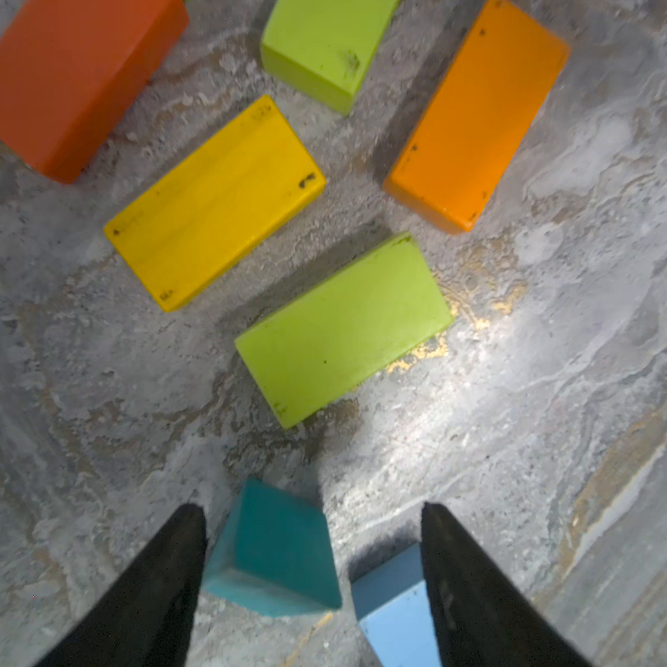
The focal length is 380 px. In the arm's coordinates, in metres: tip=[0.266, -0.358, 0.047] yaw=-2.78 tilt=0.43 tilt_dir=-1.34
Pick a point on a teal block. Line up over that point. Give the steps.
Teal block: at (272, 571)
Going straight down, the gripper lands at: (309, 467)
Gap right in the image: about -0.011 m
Gap up in the image: about -0.011 m
Image right, in the arm's axes = (cos(yaw), sin(yaw)) = (cos(-2.78), sin(-2.78)) = (-0.935, -0.354)
Image up, in the arm's axes = (-sin(yaw), cos(yaw)) = (0.354, -0.935)
Move = gap right * image right + gap up * image up = -0.011 * (-0.935, -0.354) + (-0.011) * (0.354, -0.935) = (0.006, 0.014) m
Target = tip + move = (0.266, -0.358) + (0.006, 0.014) = (0.272, -0.344) m
Length of the move = sqrt(0.006^2 + 0.014^2) = 0.015 m
Lined up already (within 0.02 m)? 0.015 < 0.02, so yes
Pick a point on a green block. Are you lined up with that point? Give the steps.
Green block: at (331, 337)
Going straight down, the gripper lands at: (309, 467)
Gap right in the image: about 0.006 m
Gap up in the image: about 0.042 m
Image right, in the arm's axes = (cos(yaw), sin(yaw)) = (cos(-2.78), sin(-2.78)) = (-0.935, -0.354)
Image up, in the arm's axes = (-sin(yaw), cos(yaw)) = (0.354, -0.935)
Move = gap right * image right + gap up * image up = 0.006 * (-0.935, -0.354) + 0.042 * (0.354, -0.935) = (0.009, -0.041) m
Target = tip + move = (0.266, -0.358) + (0.009, -0.041) = (0.275, -0.399) m
Length of the move = sqrt(0.009^2 + (-0.041)^2) = 0.042 m
Lined up (within 0.02 m)? 0.042 >= 0.02, so no
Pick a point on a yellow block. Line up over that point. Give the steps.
Yellow block: at (249, 179)
Going straight down, the gripper lands at: (309, 467)
Gap right in the image: about -0.017 m
Gap up in the image: about 0.085 m
Image right, in the arm's axes = (cos(yaw), sin(yaw)) = (cos(-2.78), sin(-2.78)) = (-0.935, -0.354)
Image up, in the arm's axes = (-sin(yaw), cos(yaw)) = (0.354, -0.935)
Move = gap right * image right + gap up * image up = -0.017 * (-0.935, -0.354) + 0.085 * (0.354, -0.935) = (0.046, -0.073) m
Target = tip + move = (0.266, -0.358) + (0.046, -0.073) = (0.312, -0.431) m
Length of the move = sqrt(0.046^2 + (-0.073)^2) = 0.086 m
Lined up already (within 0.02 m)? 0.086 >= 0.02, so no
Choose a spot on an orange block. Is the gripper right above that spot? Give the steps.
Orange block: at (507, 64)
Going straight down, the gripper lands at: (309, 467)
Gap right in the image: about 0.057 m
Gap up in the image: about 0.116 m
Image right, in the arm's axes = (cos(yaw), sin(yaw)) = (cos(-2.78), sin(-2.78)) = (-0.935, -0.354)
Image up, in the arm's axes = (-sin(yaw), cos(yaw)) = (0.354, -0.935)
Move = gap right * image right + gap up * image up = 0.057 * (-0.935, -0.354) + 0.116 * (0.354, -0.935) = (-0.012, -0.129) m
Target = tip + move = (0.266, -0.358) + (-0.012, -0.129) = (0.254, -0.487) m
Length of the move = sqrt((-0.012)^2 + (-0.129)^2) = 0.130 m
Lined up (within 0.02 m)? 0.130 >= 0.02, so no
